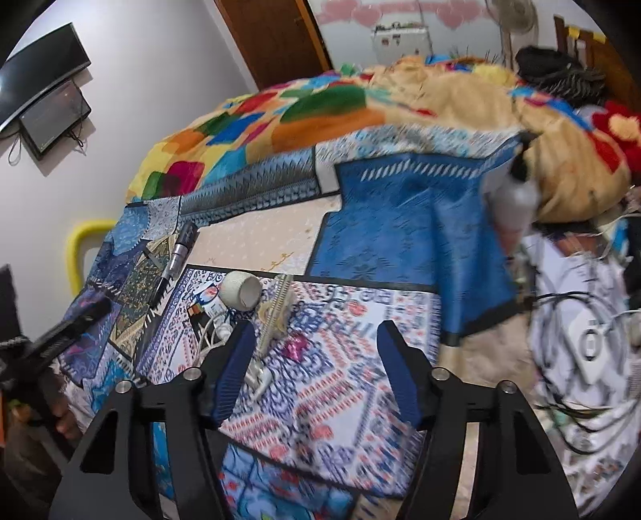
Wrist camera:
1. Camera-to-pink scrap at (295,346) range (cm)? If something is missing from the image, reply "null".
20.2 centimetres.
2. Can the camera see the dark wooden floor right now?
No.
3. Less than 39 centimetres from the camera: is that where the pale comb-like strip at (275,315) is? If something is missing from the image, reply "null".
Yes.
